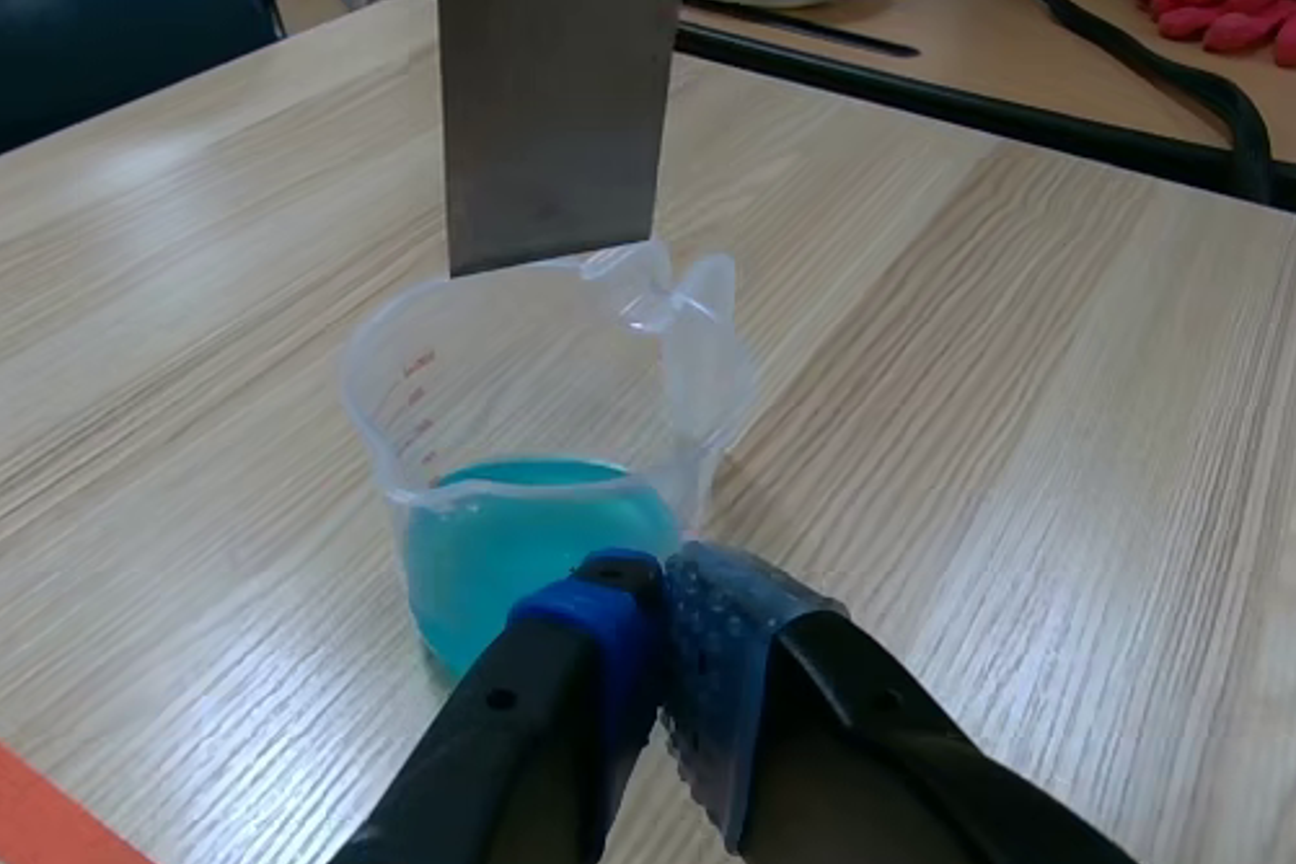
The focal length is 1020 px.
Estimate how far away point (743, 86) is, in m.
0.574
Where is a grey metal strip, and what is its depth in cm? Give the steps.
Pixel: (552, 63)
Opposite edges: (443, 93), (666, 93)
Size in the image = 666 - 443 = 223 px
True size: about 4.2 cm
Distance = focal length * true size / size in the image = 1020 * 4.2 / 223 = 19.2 cm
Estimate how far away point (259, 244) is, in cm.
43.8
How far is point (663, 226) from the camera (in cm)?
45.8
